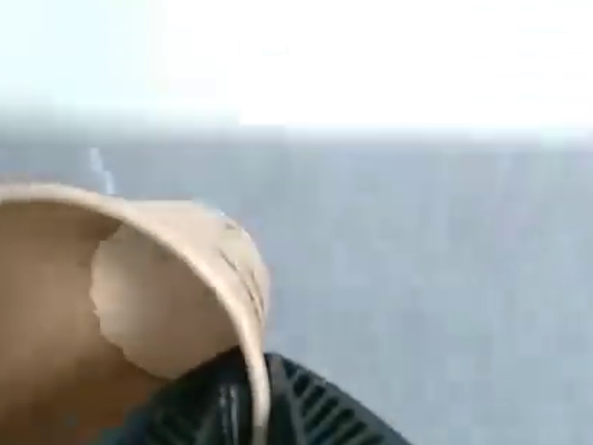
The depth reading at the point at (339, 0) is 432 millimeters.
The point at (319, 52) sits 465 millimeters from the camera.
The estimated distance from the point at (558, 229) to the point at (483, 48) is 139 millimeters.
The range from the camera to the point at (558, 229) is 469 millimeters.
